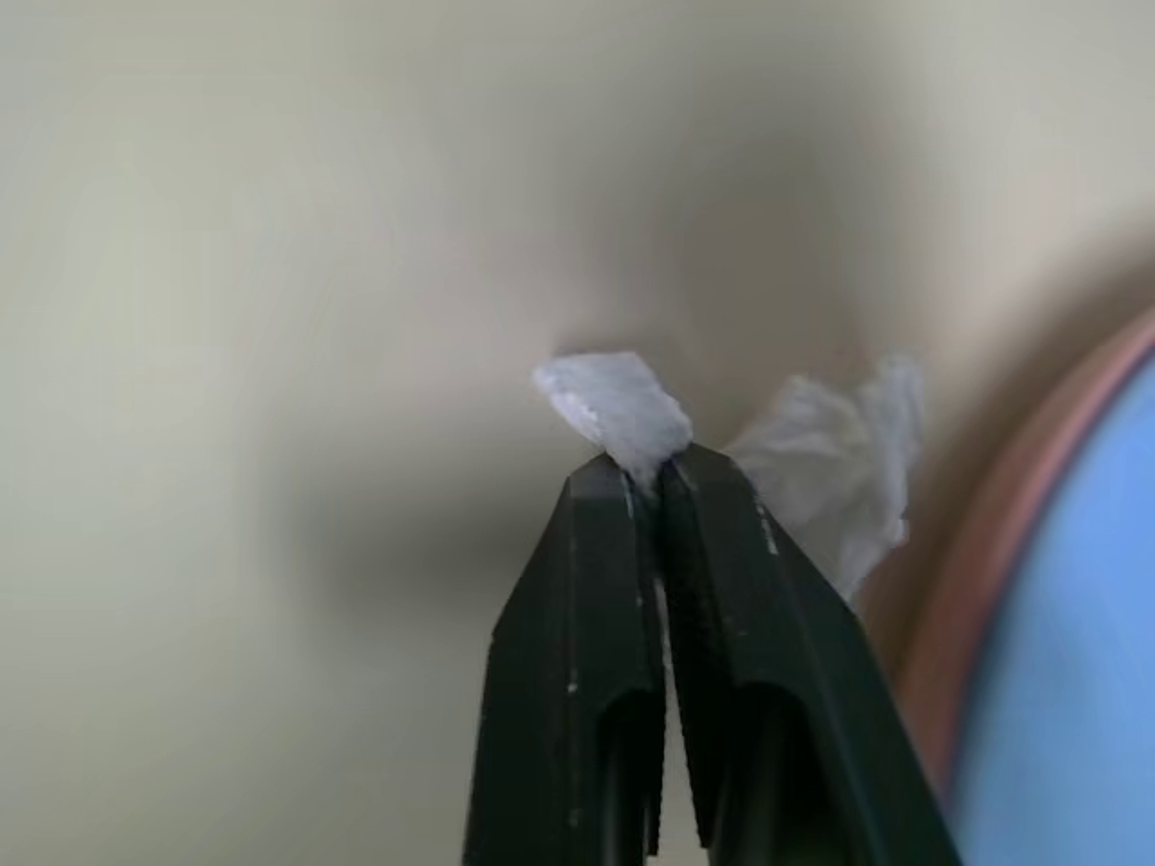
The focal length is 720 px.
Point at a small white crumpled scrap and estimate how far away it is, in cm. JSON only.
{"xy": [614, 406], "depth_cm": 9.3}
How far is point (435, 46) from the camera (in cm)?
9.6
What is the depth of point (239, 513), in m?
0.092
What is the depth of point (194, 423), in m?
0.090
